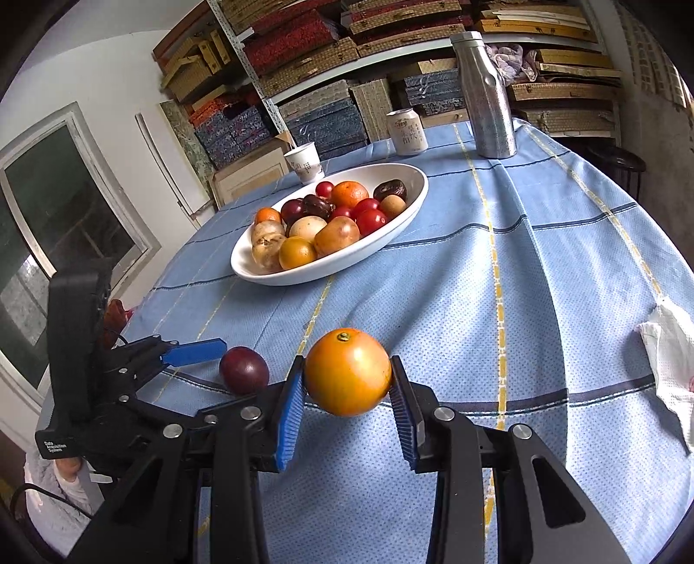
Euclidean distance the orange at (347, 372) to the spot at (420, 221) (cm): 22.0
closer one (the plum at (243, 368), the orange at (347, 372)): orange
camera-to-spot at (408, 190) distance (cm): 29.6
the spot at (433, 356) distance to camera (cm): 15.4
